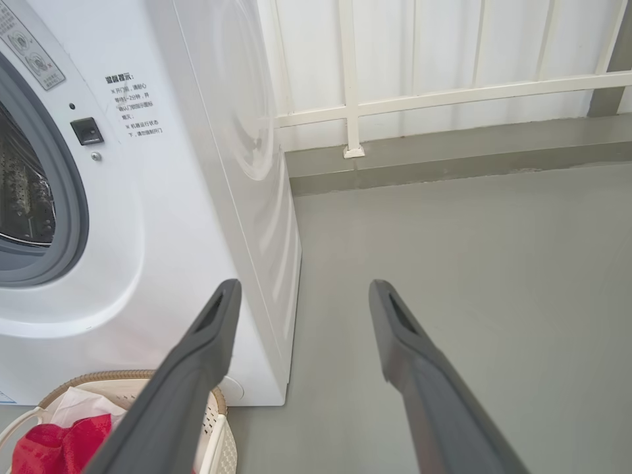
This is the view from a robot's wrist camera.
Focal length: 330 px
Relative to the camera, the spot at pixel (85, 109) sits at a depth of 0.271 metres.
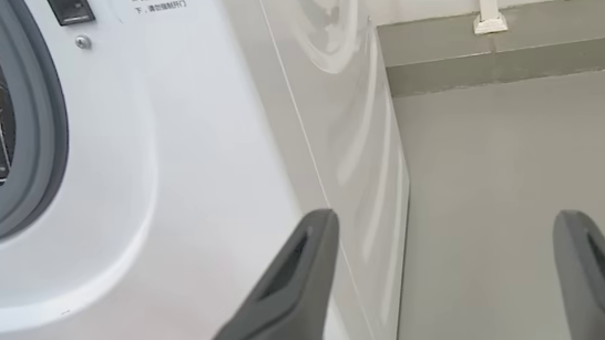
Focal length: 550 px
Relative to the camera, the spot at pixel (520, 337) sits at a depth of 0.606 metres.
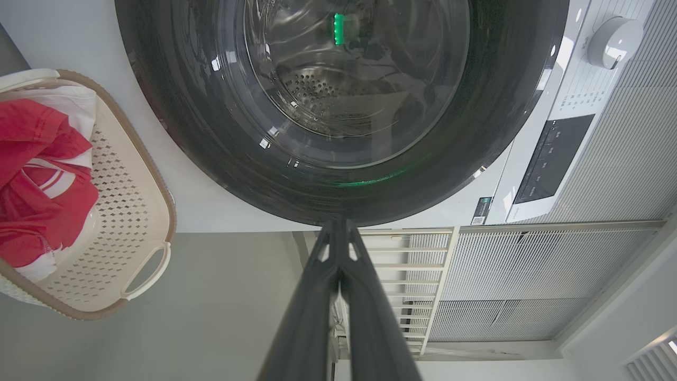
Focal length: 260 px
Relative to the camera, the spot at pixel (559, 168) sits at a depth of 0.421 metres.
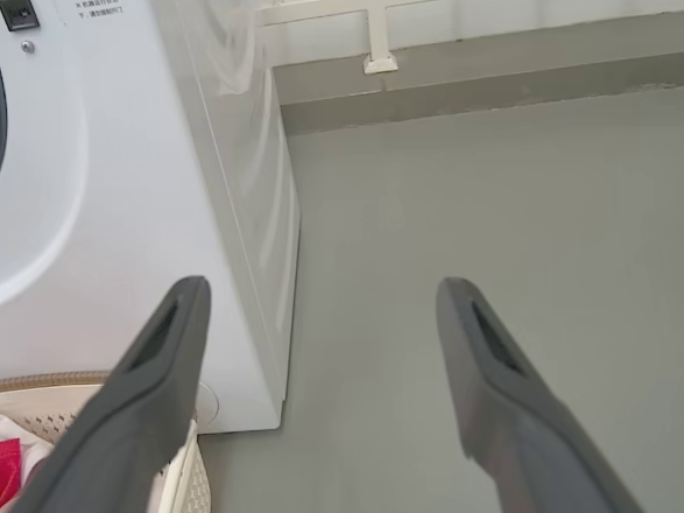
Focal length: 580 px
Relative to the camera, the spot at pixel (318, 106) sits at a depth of 1.250 metres.
